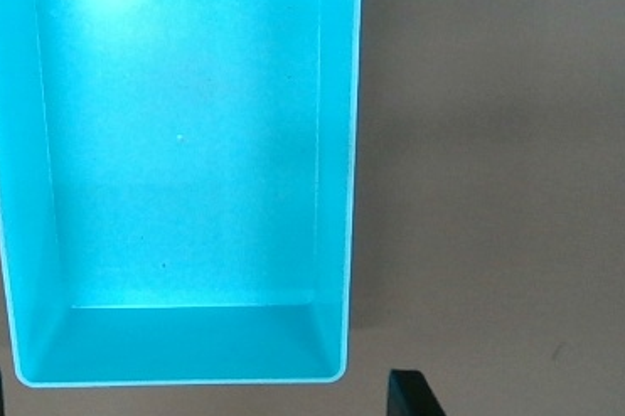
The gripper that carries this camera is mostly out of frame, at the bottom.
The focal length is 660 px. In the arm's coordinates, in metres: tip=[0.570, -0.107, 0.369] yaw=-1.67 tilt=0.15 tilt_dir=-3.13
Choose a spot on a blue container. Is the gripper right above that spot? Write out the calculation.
Blue container: pixel (169, 64)
Spot straight below the gripper: (215, 128)
Offset right in the picture ≈ -0.035 m
Offset up in the picture ≈ 0.051 m
Picture right, in the arm's axes = (cos(yaw), sin(yaw)) = (cos(-1.67), sin(-1.67)) = (-0.099, -0.995)
Picture up, in the arm's axes = (-sin(yaw), cos(yaw)) = (0.995, -0.099)
Move = offset right · picture right + offset up · picture up = -0.035 · (-0.099, -0.995) + 0.051 · (0.995, -0.099) = (0.054, 0.030) m
New position = tip + move = (0.570, -0.107) + (0.054, 0.030) = (0.624, -0.077) m
Distance to move = √(0.054² + 0.030²) = 0.062 m
Lined up (within 0.02 m)? 0.062 ≥ 0.02, so no
